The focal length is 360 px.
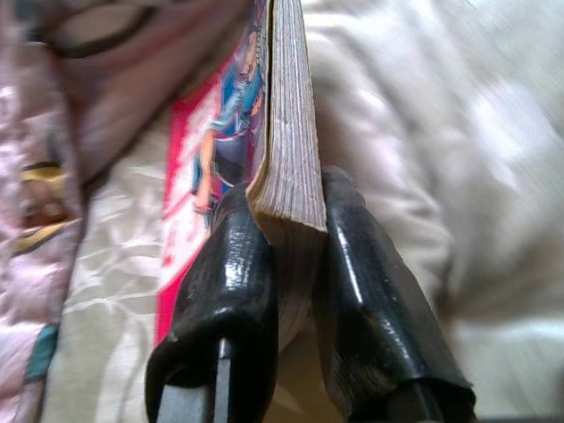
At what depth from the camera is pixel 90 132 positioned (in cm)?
28.7

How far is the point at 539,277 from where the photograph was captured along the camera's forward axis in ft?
0.338

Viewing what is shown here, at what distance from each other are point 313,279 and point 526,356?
6.7 cm

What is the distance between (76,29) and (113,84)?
0.161 feet

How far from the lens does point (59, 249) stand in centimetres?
25.4

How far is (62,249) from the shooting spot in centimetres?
25.4

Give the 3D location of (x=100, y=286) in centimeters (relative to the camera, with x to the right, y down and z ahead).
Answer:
(-11.4, 4.7, 22.3)

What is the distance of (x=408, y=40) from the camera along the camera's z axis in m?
0.185

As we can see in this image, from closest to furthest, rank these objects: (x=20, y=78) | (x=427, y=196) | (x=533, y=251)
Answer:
(x=533, y=251) < (x=427, y=196) < (x=20, y=78)

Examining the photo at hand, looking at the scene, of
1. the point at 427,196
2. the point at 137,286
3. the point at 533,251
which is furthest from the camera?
the point at 137,286

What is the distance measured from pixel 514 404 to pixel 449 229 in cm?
5.3

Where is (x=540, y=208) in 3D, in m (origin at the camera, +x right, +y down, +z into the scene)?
(0.080, -0.001, 0.111)

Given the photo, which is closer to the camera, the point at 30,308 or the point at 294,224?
the point at 294,224

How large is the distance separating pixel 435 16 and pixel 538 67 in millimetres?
67

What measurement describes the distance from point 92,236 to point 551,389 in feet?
0.865

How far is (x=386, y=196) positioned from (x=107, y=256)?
0.186 meters

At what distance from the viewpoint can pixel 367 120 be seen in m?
0.173

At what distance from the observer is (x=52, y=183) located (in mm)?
266

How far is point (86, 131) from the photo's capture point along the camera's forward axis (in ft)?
0.940

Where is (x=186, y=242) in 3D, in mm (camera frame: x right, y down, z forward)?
(-52, 17, 195)

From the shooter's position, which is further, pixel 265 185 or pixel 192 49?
pixel 192 49

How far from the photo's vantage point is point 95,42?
0.930 feet
